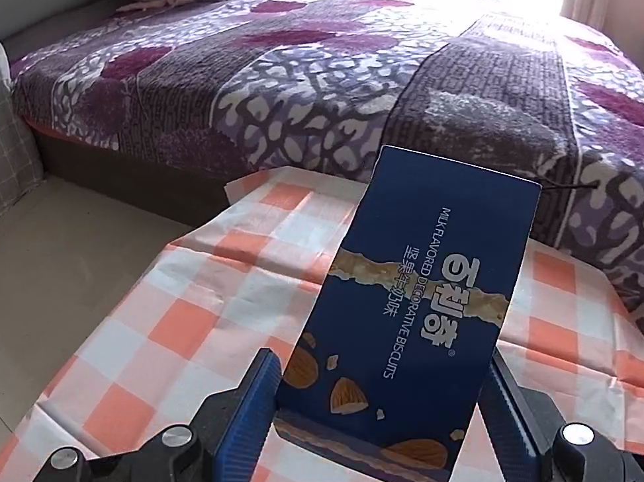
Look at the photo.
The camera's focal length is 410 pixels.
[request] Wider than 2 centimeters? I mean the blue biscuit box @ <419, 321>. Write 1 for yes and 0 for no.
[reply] 1
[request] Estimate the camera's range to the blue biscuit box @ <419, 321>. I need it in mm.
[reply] 108 millimeters
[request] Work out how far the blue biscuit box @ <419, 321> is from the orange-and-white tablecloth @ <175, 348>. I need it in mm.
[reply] 312 millimeters
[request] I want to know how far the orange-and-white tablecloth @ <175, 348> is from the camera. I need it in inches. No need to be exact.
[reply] 13 inches
